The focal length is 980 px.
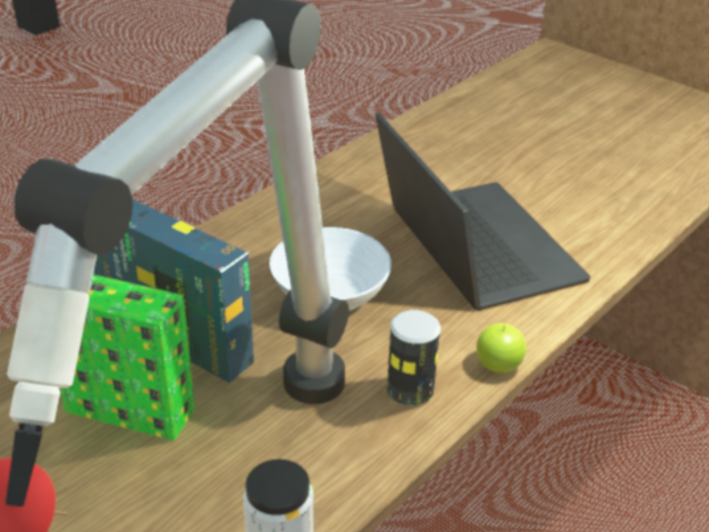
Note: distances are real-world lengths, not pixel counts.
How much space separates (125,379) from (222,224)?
49.6 centimetres

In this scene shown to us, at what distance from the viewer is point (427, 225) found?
156.5 centimetres

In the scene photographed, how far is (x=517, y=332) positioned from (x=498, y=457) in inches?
40.16

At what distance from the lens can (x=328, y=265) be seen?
1567 mm

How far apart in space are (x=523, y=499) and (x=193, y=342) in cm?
113.2

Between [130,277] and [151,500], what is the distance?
33.5cm

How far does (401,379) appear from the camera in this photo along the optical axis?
130.6cm

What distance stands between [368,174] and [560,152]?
38.9 centimetres

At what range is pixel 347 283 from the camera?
5.069 ft

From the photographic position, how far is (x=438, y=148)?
1.903 meters

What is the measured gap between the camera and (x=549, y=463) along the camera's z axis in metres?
2.306

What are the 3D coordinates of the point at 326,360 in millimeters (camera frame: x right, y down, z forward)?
(-38, 127, 1314)

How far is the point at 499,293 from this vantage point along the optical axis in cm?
152.2

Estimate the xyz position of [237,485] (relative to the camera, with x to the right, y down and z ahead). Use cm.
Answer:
(-14.6, 27.3, 121.8)

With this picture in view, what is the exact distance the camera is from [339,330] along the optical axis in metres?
1.290

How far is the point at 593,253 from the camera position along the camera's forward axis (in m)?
1.634

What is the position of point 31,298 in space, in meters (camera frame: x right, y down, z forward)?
(-0.262, 0.026, 0.794)
